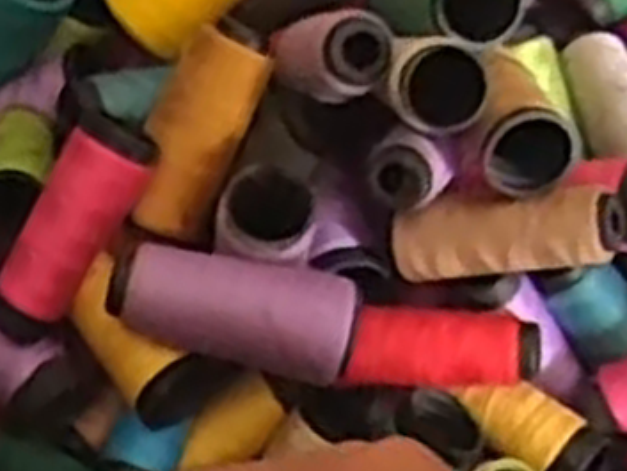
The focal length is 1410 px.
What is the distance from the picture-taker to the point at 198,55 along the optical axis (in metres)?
0.690

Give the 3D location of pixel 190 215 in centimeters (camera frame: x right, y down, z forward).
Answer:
(-6.1, -1.0, 70.5)

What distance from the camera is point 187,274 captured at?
0.658m

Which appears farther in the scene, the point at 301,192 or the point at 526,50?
the point at 526,50

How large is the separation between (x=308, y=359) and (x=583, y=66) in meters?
0.240

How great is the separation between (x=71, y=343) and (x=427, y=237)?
0.187 m

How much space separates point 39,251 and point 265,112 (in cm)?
13.3

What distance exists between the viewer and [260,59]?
69.2cm

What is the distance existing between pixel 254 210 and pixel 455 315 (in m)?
0.111

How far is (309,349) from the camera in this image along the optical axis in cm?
65.7

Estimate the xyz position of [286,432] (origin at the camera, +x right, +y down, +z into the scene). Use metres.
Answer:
(-0.014, 0.101, 0.722)

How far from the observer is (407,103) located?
2.162 ft

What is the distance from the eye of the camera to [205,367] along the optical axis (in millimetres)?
686

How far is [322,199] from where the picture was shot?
724mm

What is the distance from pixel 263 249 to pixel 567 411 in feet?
0.569

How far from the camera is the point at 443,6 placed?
0.673 metres

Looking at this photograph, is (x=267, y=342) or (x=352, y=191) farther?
(x=352, y=191)

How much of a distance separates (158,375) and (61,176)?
10.6 cm

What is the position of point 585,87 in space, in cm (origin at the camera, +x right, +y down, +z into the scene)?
(14.5, -7.9, 77.1)

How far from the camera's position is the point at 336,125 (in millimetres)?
727
